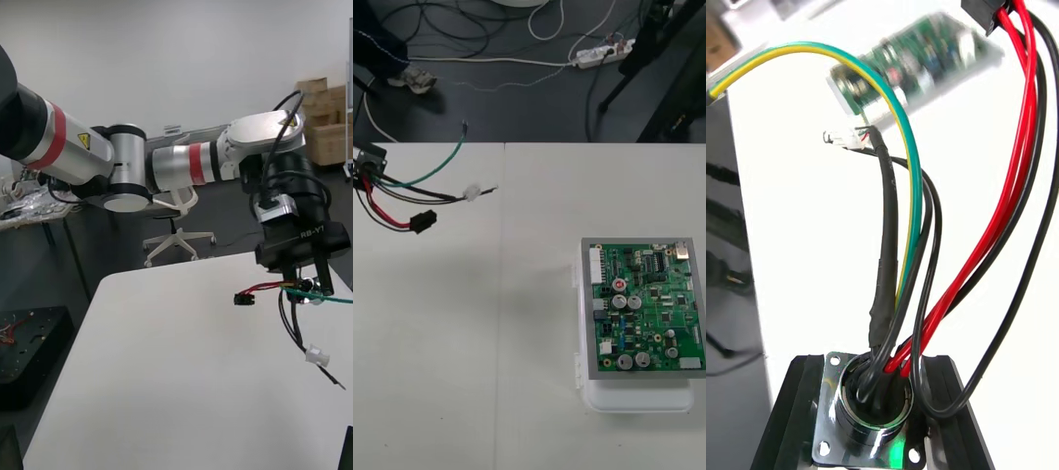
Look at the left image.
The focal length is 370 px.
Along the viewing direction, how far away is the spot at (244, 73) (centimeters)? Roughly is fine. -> About 488 cm from the camera.
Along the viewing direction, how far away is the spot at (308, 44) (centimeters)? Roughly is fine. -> About 476 cm from the camera.
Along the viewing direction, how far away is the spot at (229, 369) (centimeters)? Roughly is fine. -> About 73 cm from the camera.
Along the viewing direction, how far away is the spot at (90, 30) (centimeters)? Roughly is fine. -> About 473 cm from the camera.
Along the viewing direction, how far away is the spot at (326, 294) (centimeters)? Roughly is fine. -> About 45 cm from the camera.
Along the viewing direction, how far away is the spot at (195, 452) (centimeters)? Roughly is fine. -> About 56 cm from the camera.
